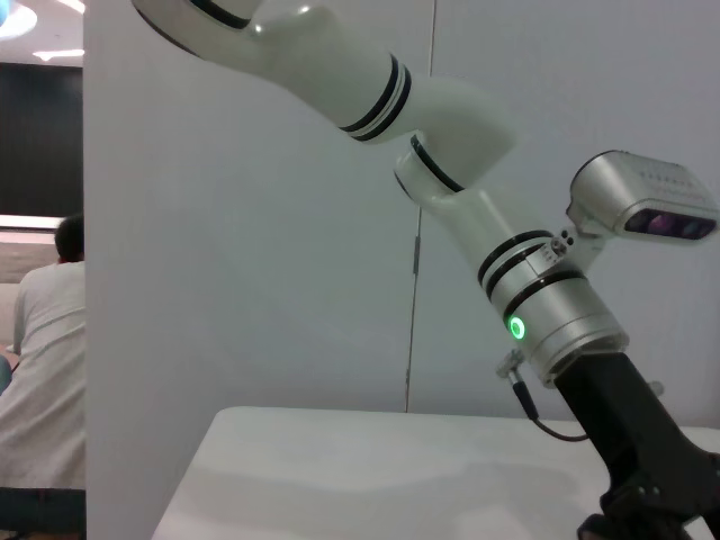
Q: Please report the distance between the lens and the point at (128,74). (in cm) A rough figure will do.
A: Approx. 69 centimetres.
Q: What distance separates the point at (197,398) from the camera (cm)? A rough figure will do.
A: Approx. 74 centimetres.
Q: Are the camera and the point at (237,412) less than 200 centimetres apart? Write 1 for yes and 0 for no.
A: 1
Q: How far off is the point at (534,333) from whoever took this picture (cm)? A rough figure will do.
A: Approx. 42 centimetres.
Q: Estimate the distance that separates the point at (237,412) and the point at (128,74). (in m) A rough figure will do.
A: Approx. 0.36 metres.
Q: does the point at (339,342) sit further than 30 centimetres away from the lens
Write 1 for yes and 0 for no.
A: 1
